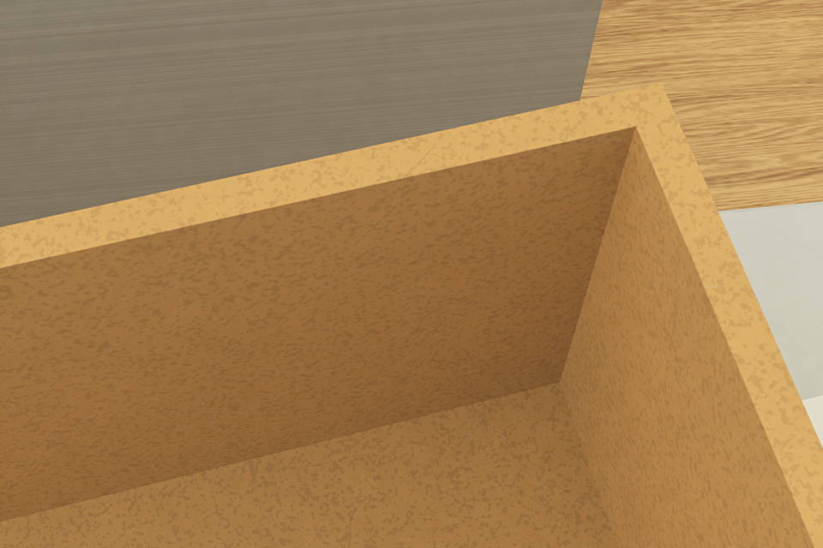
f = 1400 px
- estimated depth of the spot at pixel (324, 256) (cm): 26.7
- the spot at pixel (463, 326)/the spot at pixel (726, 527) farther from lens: spot at pixel (463, 326)
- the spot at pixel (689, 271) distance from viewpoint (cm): 24.6
